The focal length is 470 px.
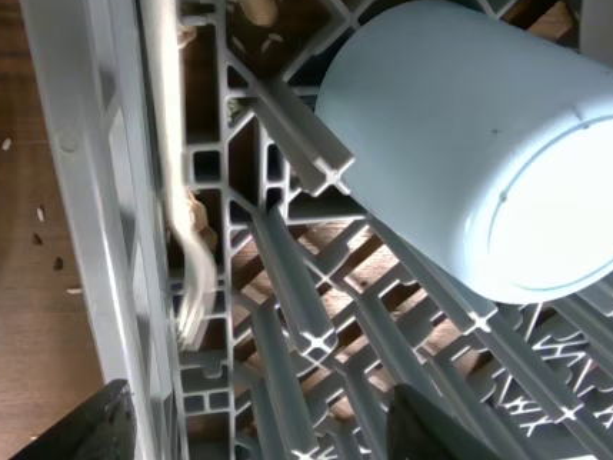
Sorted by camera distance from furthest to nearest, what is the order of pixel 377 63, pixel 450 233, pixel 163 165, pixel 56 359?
pixel 56 359 > pixel 163 165 > pixel 377 63 > pixel 450 233

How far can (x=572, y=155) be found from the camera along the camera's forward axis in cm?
11.0

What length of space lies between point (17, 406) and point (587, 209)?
0.274 m

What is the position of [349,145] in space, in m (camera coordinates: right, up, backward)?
(0.013, 0.027, -0.152)

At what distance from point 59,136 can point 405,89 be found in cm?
9.2

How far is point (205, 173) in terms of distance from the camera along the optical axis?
185 millimetres

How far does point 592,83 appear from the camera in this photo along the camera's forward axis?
11.2cm

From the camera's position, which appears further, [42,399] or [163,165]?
[42,399]

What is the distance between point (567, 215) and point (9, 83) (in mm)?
185

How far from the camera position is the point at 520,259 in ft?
0.402

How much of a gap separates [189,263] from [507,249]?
132 mm

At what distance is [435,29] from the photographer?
0.142 meters

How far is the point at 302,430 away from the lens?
166 millimetres

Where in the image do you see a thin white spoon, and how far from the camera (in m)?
(180, 195), 0.186 m

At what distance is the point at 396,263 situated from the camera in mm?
249

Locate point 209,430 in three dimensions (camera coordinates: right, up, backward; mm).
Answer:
(-58, -120, -270)

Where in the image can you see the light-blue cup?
(502,150)

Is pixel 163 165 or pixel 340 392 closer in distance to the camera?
pixel 163 165

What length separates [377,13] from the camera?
6.60 inches
